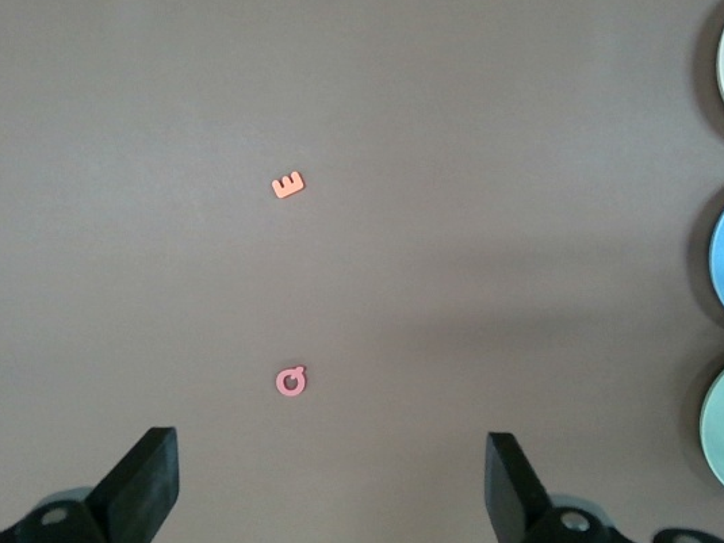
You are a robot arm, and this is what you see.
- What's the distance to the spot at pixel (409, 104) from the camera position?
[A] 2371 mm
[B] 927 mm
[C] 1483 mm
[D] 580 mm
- [D]
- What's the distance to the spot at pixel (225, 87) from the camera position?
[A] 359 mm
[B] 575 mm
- [B]
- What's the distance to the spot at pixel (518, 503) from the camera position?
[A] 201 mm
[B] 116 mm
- [B]
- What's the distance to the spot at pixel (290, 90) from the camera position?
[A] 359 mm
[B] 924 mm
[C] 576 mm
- [C]
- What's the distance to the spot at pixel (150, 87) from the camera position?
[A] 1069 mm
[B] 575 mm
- [B]
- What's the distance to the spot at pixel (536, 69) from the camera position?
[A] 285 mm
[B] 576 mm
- [B]
